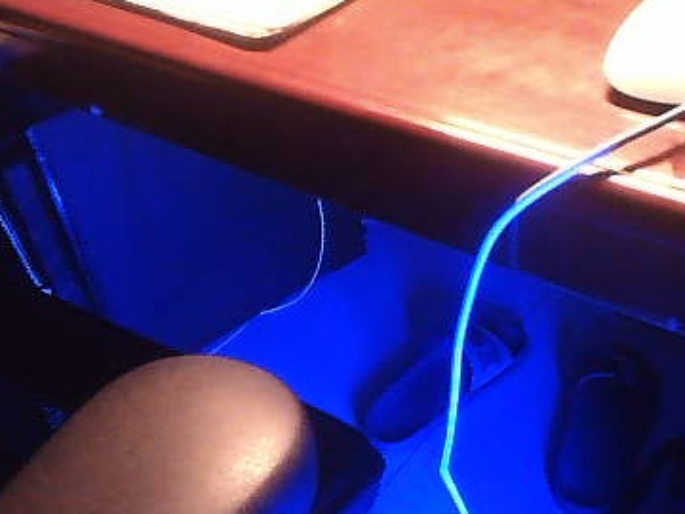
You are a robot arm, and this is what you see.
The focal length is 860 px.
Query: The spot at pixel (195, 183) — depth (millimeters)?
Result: About 1233 mm
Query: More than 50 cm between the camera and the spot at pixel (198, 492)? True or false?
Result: False
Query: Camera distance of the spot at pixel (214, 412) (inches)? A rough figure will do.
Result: About 13 in
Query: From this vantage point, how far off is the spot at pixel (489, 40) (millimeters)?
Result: About 435 mm
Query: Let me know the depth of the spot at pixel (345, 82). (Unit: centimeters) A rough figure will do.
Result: About 42 cm
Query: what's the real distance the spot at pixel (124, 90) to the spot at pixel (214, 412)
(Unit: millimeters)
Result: About 244 mm
